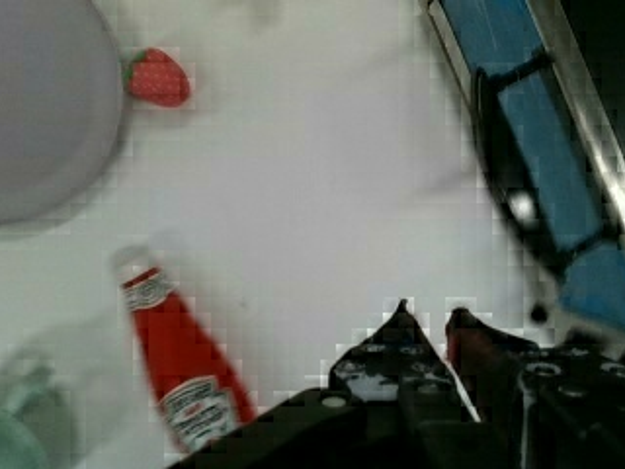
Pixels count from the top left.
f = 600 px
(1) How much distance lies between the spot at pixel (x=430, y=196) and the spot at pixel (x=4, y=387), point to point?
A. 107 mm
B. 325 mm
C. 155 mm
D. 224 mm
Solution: B.
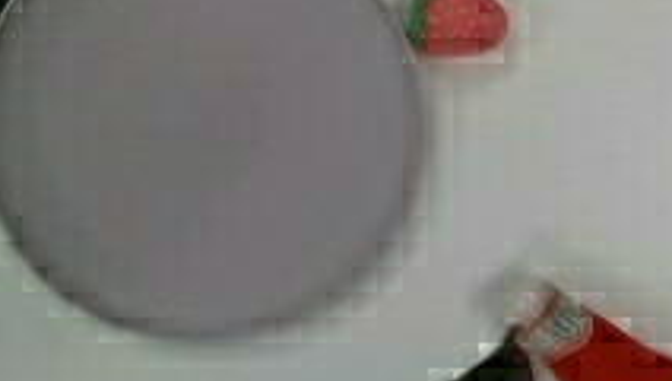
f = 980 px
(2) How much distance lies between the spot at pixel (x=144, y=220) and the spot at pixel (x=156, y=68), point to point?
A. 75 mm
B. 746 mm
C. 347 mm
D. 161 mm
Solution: A.
